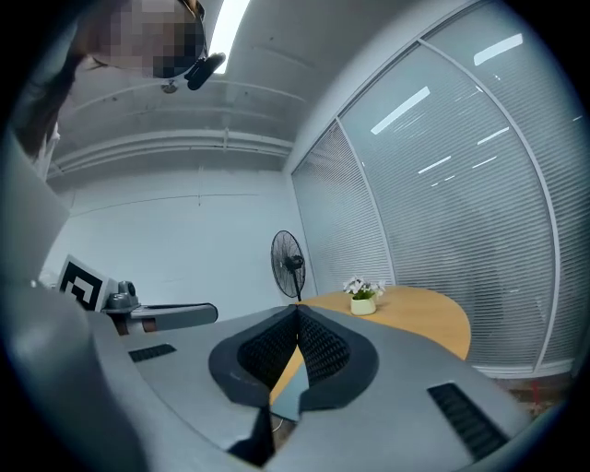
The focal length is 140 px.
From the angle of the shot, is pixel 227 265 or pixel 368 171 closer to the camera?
pixel 368 171

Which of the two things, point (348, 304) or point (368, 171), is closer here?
point (348, 304)

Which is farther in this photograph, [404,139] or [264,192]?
[264,192]

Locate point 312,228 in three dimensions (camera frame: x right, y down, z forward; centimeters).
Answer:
(16.8, -8.0, 175.5)

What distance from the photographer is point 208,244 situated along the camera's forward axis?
60.03 inches

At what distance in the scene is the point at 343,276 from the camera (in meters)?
1.358

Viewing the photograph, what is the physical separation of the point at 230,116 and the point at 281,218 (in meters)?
1.980

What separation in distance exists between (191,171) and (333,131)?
1.960 metres

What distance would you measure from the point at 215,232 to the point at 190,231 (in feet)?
1.024

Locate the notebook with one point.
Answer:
(289, 392)

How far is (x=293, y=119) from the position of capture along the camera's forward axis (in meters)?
1.841

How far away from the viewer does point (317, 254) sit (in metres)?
1.696

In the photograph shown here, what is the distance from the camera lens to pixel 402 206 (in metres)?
0.827

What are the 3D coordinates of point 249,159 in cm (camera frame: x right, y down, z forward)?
(-83.4, -125.9, 211.6)

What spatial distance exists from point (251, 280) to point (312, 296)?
0.817m

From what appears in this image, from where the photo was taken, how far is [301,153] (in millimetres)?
1776

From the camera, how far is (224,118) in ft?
5.842

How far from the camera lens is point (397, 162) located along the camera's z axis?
2.630 ft
